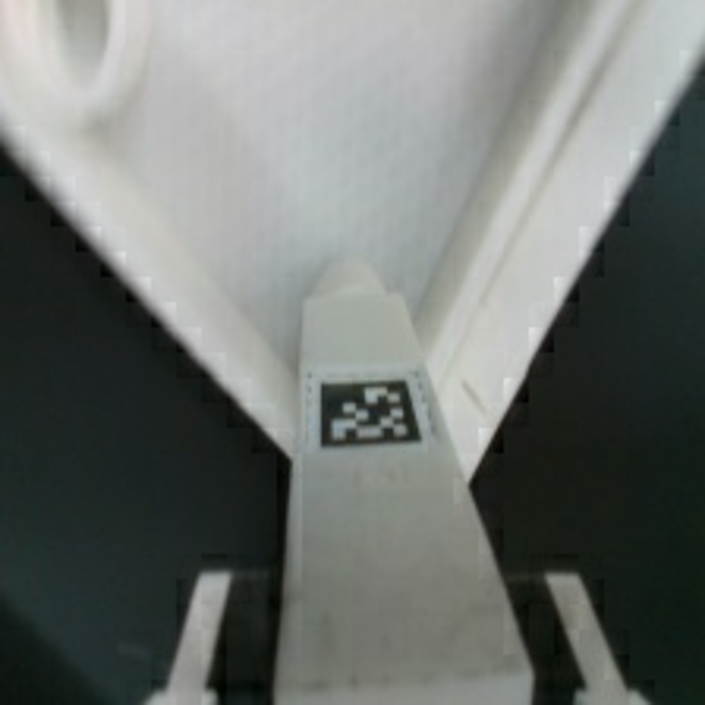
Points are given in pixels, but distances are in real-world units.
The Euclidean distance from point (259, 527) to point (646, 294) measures 6.3 inches.
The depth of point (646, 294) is 7.7 inches.
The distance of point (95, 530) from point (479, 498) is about 6.0 inches.
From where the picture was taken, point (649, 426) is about 8.1 inches away.
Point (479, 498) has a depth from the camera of 8.1 inches.
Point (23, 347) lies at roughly 7.0 inches from the camera.
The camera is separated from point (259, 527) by 7.8 inches.
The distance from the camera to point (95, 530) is 7.6 inches.
